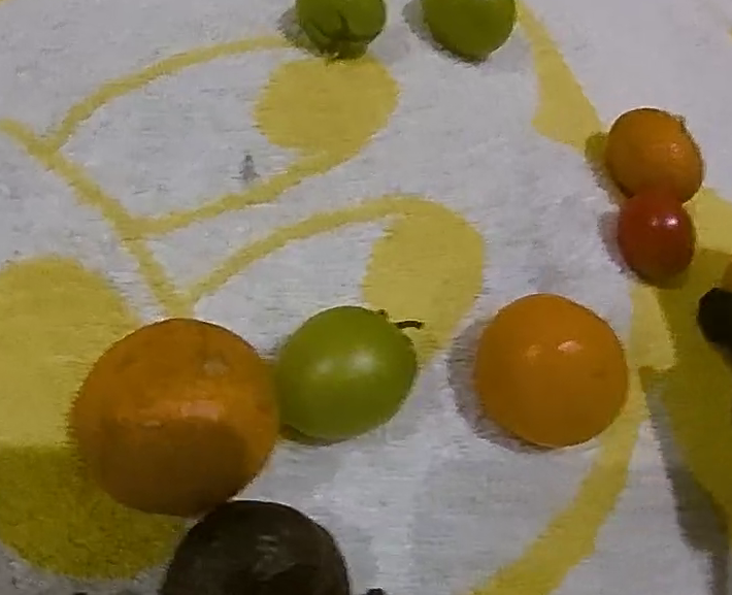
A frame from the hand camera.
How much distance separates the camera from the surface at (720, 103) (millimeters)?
291mm
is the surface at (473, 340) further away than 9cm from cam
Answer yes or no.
Yes
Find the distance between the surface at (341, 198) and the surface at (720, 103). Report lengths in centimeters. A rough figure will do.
24cm
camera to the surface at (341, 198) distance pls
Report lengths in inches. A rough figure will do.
7in
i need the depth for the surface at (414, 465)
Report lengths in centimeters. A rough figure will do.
15cm
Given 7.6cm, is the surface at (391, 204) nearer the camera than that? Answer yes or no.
No
